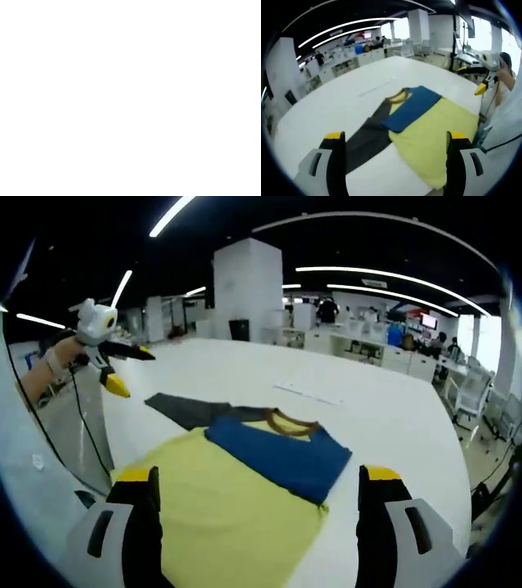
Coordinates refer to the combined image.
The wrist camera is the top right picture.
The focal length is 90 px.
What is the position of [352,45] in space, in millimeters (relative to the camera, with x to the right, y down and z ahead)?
(-3119, -3573, 4896)

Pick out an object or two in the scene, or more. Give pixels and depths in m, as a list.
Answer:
- white table (330,110): 0.418 m
- dark grey sleeve (366,137): 0.288 m
- blue sleeve (411,108): 0.380 m

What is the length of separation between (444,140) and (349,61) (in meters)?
4.96

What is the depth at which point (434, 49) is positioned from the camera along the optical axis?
165.99 inches

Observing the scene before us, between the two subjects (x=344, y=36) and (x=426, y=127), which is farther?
(x=344, y=36)

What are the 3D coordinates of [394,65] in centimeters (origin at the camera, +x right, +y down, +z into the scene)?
(-1.0, -29.4, 84.7)

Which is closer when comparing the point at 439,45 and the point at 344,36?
the point at 439,45

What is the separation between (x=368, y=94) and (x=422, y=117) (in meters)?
0.34

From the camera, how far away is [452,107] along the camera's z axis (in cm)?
35.2

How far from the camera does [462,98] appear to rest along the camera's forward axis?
39.1 centimetres

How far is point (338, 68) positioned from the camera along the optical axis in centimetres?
373.7

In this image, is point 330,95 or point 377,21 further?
point 377,21

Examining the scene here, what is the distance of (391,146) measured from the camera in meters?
0.26

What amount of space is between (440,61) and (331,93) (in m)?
3.90

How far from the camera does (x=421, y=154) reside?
0.22 m

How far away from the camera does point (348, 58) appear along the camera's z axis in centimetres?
190.3

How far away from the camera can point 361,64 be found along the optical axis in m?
2.15

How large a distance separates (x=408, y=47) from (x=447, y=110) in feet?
7.60
